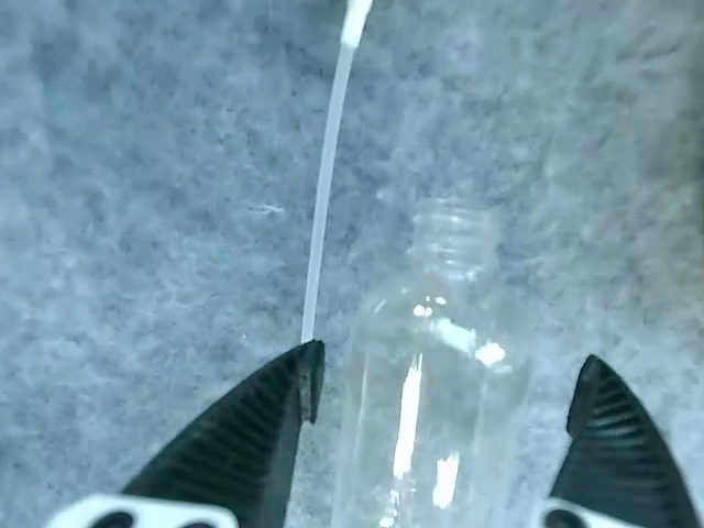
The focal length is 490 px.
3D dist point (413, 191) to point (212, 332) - 2.6 in
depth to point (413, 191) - 5.0 in
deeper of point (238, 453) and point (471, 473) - point (471, 473)
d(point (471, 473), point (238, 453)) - 3.4 in
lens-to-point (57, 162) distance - 4.8 in
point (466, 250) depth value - 5.2 in
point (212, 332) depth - 5.3 in
